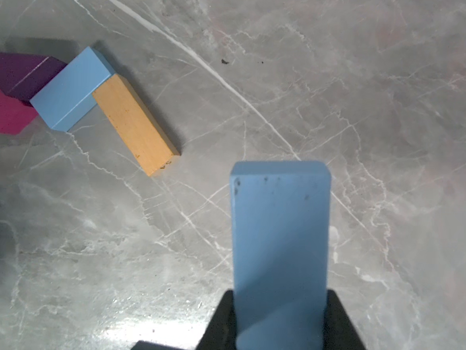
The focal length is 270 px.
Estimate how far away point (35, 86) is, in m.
0.203
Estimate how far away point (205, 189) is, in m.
0.212
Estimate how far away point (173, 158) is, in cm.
20.7
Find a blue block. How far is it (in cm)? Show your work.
Pixel: (280, 193)
Edges: (233, 263), (327, 263)
Apparent size = 327 - 233 = 94 px
Physical size ≈ 2.8 cm
Depth = focal length · physical size / apparent size = 270 · 2.8 / 94 = 8.0 cm
